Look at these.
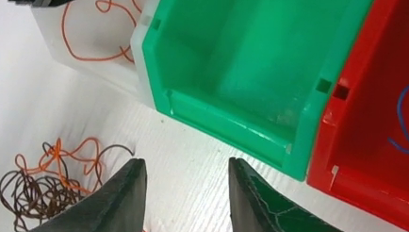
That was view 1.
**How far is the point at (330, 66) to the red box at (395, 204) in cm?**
8.4 cm

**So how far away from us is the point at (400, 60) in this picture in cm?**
26.3 cm

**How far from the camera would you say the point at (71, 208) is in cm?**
9.5 cm

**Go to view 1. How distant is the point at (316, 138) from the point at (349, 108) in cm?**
2.4 cm

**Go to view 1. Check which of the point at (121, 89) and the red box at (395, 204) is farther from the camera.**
the point at (121, 89)

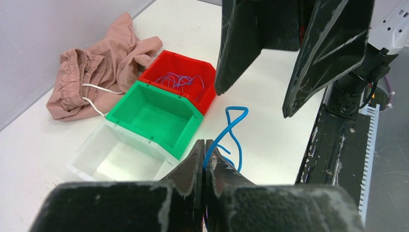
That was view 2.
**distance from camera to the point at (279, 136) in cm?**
49.4 cm

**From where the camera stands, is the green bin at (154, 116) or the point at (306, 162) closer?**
the point at (306, 162)

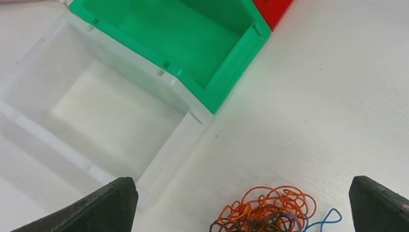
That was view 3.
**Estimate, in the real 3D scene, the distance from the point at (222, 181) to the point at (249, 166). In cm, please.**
3.4 cm

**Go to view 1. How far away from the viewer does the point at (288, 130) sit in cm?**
29.0 cm

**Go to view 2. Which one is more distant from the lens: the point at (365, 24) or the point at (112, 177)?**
the point at (112, 177)

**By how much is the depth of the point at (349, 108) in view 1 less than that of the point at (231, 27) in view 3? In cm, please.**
24.9 cm

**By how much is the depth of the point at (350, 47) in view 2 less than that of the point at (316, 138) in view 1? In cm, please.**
6.7 cm

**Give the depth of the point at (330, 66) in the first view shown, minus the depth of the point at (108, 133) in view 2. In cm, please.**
-24.7 cm

